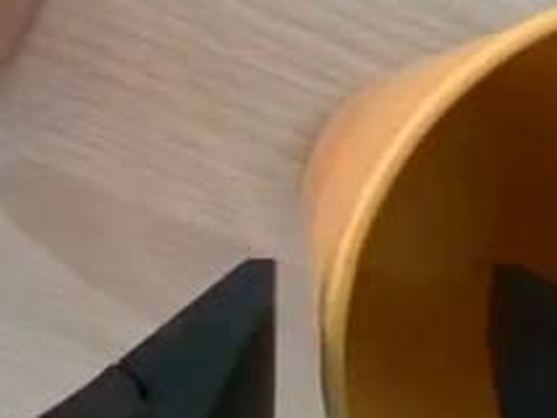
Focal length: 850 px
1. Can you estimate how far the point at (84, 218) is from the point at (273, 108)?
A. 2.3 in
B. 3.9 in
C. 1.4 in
A
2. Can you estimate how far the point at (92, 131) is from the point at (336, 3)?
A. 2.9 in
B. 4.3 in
A
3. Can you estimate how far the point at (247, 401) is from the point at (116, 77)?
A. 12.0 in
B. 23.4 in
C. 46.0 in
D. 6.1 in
D
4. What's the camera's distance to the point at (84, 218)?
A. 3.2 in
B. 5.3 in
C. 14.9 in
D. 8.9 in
D
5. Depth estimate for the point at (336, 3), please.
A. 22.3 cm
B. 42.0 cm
A
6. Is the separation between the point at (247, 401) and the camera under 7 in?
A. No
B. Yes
B
